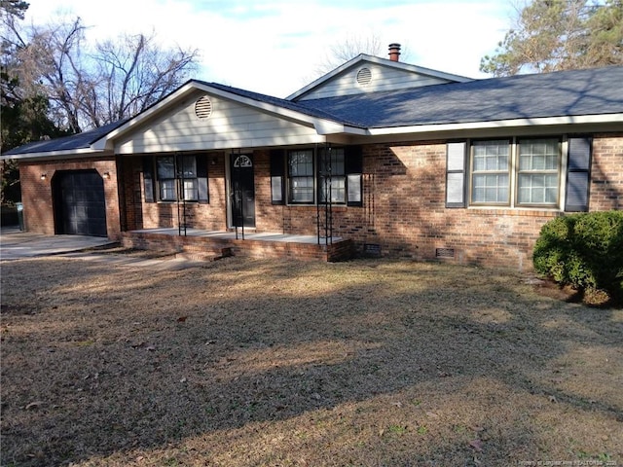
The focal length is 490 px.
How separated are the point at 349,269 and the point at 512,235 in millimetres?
3106

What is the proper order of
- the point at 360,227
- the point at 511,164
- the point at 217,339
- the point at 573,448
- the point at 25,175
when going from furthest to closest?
the point at 25,175 > the point at 360,227 > the point at 511,164 > the point at 217,339 > the point at 573,448

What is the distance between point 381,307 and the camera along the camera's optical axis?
22.0 feet

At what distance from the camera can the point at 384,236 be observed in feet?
34.7

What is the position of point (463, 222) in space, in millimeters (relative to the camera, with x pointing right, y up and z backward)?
(2998, 220, -9680)

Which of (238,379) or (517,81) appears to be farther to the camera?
(517,81)

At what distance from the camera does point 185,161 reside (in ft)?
43.8

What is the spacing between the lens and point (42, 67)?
28.8 m

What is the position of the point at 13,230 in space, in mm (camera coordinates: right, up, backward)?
(-10729, 123, -17688)

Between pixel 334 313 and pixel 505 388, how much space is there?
2698mm

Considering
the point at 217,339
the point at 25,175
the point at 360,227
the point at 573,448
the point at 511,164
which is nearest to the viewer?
the point at 573,448

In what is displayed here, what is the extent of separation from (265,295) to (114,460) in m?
4.46

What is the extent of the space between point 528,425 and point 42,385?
3.93m

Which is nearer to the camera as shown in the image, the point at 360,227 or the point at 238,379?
the point at 238,379

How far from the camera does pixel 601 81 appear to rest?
33.1ft

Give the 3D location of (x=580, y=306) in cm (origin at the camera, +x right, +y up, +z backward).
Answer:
(370, -101, -675)

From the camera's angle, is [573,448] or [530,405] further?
[530,405]

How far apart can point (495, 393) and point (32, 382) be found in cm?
395

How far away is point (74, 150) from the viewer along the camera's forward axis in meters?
13.7

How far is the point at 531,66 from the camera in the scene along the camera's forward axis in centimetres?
2689

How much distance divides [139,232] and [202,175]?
7.26 ft

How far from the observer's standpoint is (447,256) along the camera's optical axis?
32.7 ft

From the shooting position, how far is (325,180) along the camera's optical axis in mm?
11258
